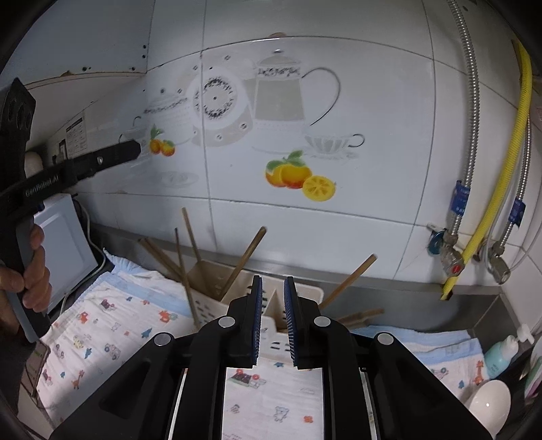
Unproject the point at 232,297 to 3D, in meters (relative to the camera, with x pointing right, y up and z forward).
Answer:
(-0.058, -0.101, 0.302)

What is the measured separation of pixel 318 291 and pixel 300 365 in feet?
0.663

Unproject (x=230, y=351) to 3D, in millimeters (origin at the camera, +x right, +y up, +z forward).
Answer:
(-15, -45, 67)

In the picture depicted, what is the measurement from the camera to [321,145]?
9.77 inches

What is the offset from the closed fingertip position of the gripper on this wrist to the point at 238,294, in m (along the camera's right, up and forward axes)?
(-0.051, -0.064, 0.185)

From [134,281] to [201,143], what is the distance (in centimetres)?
39.6

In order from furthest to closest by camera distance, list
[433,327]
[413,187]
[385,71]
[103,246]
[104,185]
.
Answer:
[103,246], [104,185], [433,327], [413,187], [385,71]

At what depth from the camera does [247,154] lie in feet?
0.920

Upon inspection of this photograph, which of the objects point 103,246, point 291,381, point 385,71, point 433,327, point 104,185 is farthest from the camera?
point 103,246

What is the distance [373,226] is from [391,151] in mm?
112

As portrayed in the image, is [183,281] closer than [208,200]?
Yes

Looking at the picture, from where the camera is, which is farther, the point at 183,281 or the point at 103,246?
the point at 103,246

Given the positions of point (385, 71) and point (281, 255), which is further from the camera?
point (281, 255)

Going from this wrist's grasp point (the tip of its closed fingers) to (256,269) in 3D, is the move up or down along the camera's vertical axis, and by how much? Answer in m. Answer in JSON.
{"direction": "down", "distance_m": 0.030}

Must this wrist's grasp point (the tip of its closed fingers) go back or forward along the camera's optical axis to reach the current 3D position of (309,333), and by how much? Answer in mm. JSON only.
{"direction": "back", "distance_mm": 54}

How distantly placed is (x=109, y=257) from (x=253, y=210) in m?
0.406

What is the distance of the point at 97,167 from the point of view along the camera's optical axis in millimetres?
113

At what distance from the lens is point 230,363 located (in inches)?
2.58

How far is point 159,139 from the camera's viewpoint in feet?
0.993

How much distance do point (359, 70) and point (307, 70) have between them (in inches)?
2.61

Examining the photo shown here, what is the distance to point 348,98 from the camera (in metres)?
0.207

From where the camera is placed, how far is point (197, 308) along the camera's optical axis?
296 millimetres

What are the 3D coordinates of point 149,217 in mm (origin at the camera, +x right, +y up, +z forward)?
(-263, 28, 402)

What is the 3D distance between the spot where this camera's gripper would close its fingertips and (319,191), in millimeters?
188

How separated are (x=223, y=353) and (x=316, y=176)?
250mm

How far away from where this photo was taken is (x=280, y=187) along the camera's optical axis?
292mm

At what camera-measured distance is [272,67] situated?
21.0 cm
